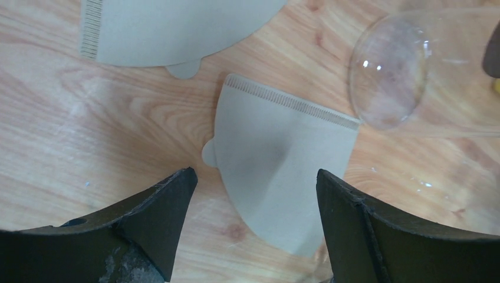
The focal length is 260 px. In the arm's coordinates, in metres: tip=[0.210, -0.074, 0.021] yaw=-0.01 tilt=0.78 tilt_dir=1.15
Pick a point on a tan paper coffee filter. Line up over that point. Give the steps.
Tan paper coffee filter: pixel (277, 171)
Going straight down, the gripper lands at: (241, 165)
Error right in the picture ≈ 0.027 m
Error up in the picture ≈ -0.007 m
Picture right, in the arm's axes = (cos(yaw), sin(yaw)) = (cos(-0.01), sin(-0.01)) = (1.000, -0.010)
Picture up, in the arm's axes = (-sin(yaw), cos(yaw)) = (0.010, 1.000)
Move = error right * picture right + error up * picture up = 0.027 * (1.000, -0.010) + (-0.007) * (0.010, 1.000) = (0.027, -0.007) m
Goal = tip + move = (0.210, -0.074) + (0.027, -0.007) = (0.237, -0.081) m
Distance to move = sqrt(0.027^2 + (-0.007)^2) = 0.028 m
Lined up to begin with (within 0.02 m)? 0.028 >= 0.02, so no
